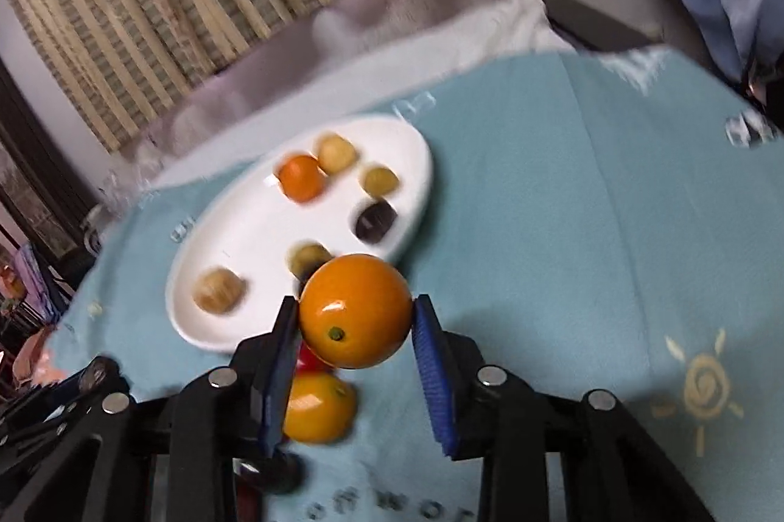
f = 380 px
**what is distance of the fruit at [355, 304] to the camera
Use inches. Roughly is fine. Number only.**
4

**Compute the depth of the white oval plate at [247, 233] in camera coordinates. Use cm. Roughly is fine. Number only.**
37

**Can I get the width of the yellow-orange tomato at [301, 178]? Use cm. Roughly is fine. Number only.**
4

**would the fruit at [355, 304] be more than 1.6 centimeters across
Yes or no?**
Yes

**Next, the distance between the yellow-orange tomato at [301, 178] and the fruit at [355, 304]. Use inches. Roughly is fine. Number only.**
9

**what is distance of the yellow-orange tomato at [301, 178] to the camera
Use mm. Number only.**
334

